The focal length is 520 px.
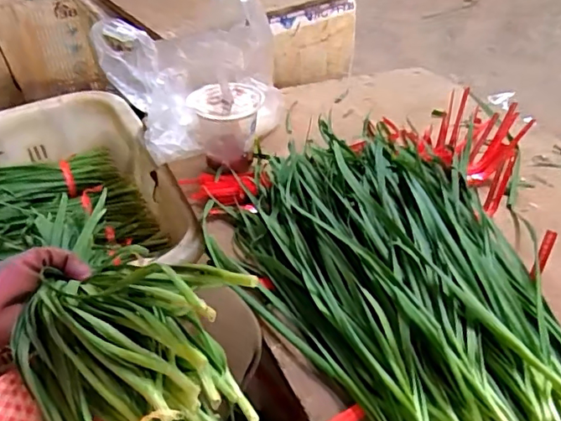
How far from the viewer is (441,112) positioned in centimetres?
79.0

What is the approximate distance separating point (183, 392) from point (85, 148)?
0.70 m

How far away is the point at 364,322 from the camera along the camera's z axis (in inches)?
17.01

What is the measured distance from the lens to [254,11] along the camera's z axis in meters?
0.62

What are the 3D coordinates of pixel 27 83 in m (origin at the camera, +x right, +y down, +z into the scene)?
(-0.759, -0.380, 1.553)

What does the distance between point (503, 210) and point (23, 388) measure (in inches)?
20.45

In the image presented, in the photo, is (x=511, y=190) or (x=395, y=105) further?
(x=395, y=105)

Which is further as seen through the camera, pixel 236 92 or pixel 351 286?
pixel 236 92

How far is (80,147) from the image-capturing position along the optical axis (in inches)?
34.79

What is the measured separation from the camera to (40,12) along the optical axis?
4.475ft

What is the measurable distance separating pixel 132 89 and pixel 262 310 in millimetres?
398

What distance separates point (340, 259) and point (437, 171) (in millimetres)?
207

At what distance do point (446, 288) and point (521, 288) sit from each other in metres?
0.09

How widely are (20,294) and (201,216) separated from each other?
20.9 cm

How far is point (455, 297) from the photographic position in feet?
1.39

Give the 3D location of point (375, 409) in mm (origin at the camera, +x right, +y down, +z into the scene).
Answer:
(72, 152, 399)

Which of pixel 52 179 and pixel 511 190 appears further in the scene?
pixel 52 179

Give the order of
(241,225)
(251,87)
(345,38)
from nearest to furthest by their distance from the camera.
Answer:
1. (241,225)
2. (251,87)
3. (345,38)

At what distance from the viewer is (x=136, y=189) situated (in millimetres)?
842

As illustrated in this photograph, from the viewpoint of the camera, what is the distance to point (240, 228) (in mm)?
580

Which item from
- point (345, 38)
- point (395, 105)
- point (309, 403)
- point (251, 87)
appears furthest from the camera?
point (345, 38)

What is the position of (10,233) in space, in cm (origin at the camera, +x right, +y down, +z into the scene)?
(-36.8, 3.2, 70.0)

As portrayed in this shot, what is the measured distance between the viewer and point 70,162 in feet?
2.88
